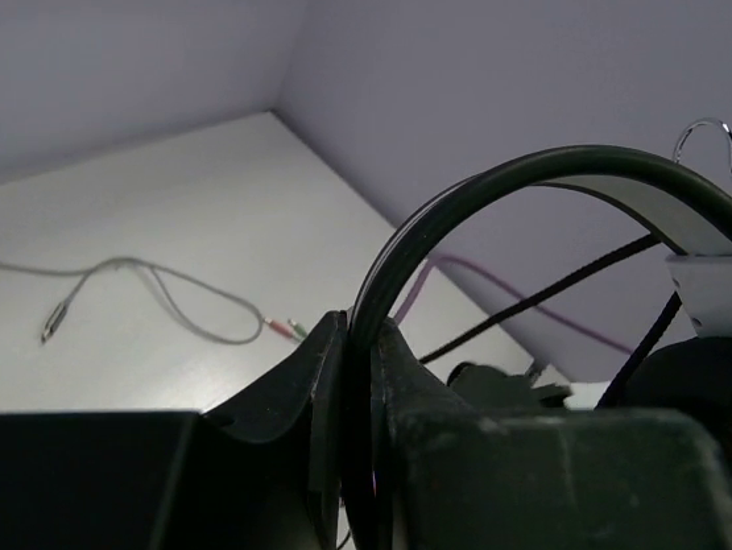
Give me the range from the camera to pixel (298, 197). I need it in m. 0.913 m.
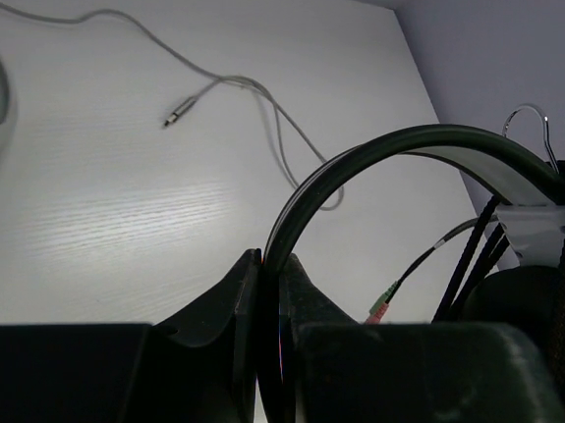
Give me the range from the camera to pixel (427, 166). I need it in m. 0.702 m.
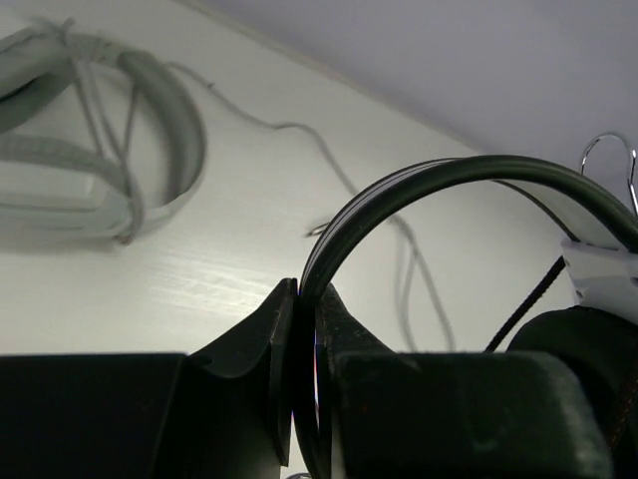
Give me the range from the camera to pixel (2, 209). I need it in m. 0.261 m.
